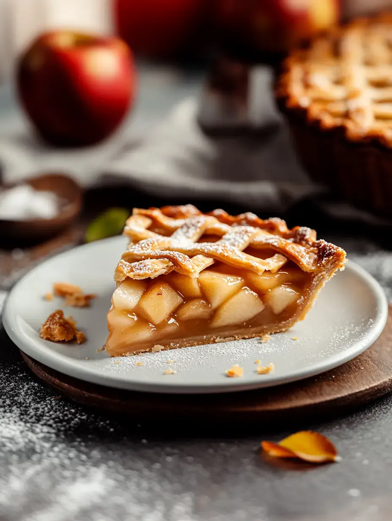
Find the distance between the apple chunk @ (x=238, y=309) and the camera. Measure in metres. Answer in a sentence.

The distance between the lens and the apple chunk @ (x=238, y=309) is 0.518m.

the blurred red apple @ (x=76, y=86) vs the lattice pastry crust @ (x=233, y=233), which is further away
Answer in a sentence.

In terms of distance to the camera, between the blurred red apple @ (x=76, y=86) and the lattice pastry crust @ (x=233, y=233) the larger belongs to the blurred red apple.

i need the depth for the apple filling @ (x=203, y=307)
Measure in metres. Answer in a sentence.

The z-distance from the camera to the apple filling @ (x=203, y=307) is 0.518m.

Camera-to-slice of apple pie @ (x=212, y=278) range? Measure in metres. Answer in a sentence.

The distance between the lens and the slice of apple pie @ (x=212, y=278) is 0.515m.

